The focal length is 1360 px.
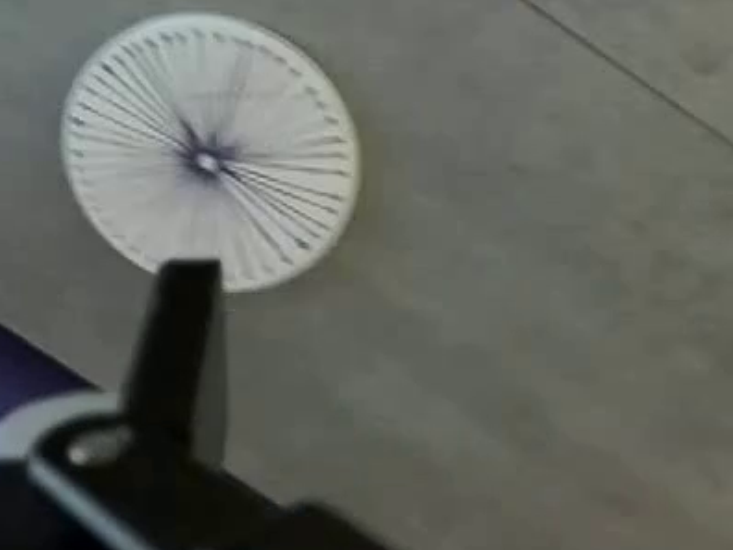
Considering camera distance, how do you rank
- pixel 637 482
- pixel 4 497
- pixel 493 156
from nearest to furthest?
1. pixel 4 497
2. pixel 493 156
3. pixel 637 482

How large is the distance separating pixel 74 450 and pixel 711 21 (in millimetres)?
363

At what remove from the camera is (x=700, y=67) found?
44.5cm

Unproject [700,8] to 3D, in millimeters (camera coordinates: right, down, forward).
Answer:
(108, -86, 435)

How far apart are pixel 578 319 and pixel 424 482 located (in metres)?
0.099

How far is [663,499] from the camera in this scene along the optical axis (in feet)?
1.748

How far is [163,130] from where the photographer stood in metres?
0.490

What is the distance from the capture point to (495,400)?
0.525 meters

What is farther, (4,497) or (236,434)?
(236,434)

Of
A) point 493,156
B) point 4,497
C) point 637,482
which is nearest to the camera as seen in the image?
point 4,497

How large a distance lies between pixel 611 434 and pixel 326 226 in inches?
5.30

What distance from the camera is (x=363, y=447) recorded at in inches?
21.56

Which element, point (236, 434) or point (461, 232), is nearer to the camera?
point (461, 232)

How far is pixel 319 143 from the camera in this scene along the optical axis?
0.482 meters

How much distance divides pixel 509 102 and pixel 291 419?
16.4 centimetres

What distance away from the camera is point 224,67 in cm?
47.3

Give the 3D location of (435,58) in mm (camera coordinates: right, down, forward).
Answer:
(24, -74, 460)

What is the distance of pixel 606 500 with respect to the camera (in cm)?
53.8

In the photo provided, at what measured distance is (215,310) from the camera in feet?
0.472

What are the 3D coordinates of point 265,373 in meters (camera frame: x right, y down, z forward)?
(-0.040, 0.038, 0.539)

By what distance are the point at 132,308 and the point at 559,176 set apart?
17.8 cm

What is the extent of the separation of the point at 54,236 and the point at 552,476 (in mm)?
215
